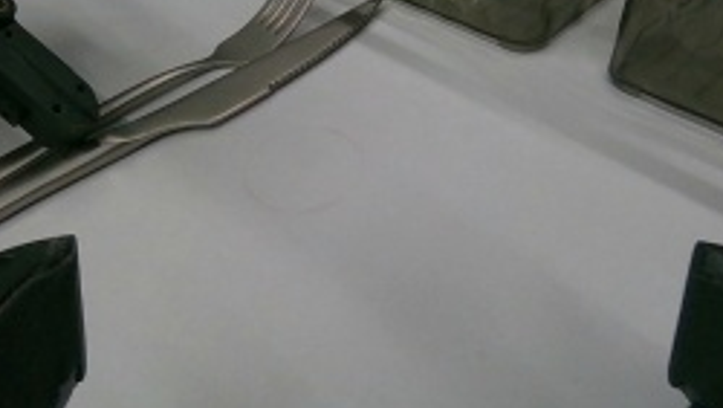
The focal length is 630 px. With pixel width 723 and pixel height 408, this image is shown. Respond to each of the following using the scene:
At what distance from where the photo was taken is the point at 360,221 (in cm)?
18.8

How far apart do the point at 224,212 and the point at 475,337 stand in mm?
85

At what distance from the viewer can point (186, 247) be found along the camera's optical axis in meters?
0.18

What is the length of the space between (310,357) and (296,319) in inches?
0.47

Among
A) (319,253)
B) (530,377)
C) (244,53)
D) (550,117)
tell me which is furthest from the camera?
(244,53)

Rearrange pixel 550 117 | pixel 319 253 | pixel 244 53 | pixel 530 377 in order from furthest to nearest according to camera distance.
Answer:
pixel 244 53
pixel 550 117
pixel 319 253
pixel 530 377

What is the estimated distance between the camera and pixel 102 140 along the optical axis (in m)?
0.21

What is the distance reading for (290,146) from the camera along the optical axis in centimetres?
21.3

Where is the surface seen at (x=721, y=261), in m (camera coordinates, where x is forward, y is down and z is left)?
(0.080, 0.007, -0.044)

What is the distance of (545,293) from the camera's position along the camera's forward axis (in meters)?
0.17

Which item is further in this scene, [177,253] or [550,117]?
[550,117]

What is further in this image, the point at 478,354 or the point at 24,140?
the point at 24,140

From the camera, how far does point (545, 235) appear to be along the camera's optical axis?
0.18 meters

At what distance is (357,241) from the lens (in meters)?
0.18

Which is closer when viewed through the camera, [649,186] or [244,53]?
[649,186]

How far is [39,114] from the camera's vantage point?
199mm

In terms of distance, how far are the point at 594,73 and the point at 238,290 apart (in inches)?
5.69

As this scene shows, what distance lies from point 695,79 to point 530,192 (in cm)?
6.4

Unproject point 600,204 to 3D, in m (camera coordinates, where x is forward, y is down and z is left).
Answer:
(0.186, 0.000, -0.068)

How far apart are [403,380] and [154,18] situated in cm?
20.5

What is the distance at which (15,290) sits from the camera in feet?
0.21

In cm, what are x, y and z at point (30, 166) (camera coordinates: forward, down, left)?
(21.0, -1.3, 11.5)

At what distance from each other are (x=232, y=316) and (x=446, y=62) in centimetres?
12.7
